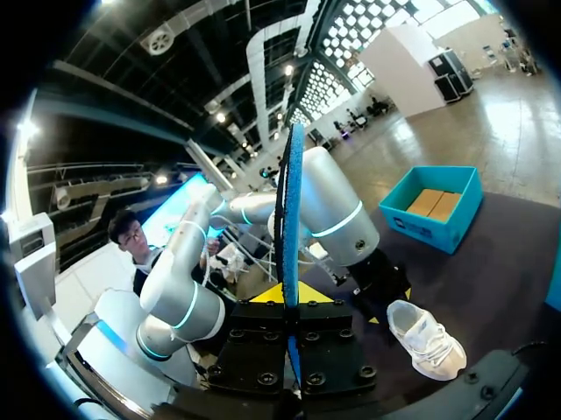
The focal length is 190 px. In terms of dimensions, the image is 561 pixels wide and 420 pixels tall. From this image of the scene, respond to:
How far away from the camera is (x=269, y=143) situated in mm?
7398

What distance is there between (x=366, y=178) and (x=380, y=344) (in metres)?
3.622

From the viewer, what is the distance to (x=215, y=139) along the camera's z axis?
6.913 metres

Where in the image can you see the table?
(491, 289)

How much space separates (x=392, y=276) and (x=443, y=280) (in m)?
0.278

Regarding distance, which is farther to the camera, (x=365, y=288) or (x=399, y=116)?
(x=399, y=116)

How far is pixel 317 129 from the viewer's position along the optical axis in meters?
7.215

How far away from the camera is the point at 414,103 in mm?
3949

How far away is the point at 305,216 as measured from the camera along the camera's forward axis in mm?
283

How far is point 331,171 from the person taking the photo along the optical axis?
260 millimetres

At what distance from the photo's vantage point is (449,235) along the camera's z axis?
39.9 centimetres

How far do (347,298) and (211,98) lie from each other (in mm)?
6775

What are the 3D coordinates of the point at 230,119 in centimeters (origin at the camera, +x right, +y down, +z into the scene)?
(-263.7, -402.9, 669.6)

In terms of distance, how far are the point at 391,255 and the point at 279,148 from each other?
750.4 centimetres

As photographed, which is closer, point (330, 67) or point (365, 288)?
point (365, 288)

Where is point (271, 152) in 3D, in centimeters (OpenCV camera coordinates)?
(-91.1, -264.2, 745.4)

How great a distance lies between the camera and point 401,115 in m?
5.037

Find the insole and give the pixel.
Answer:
(289, 219)
